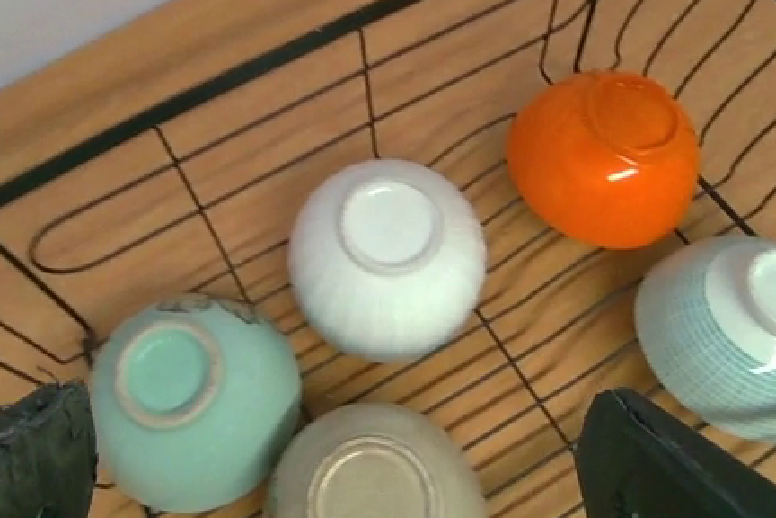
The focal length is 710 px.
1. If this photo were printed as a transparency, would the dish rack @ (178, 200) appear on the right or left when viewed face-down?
right
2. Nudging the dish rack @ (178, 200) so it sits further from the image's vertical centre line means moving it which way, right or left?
left
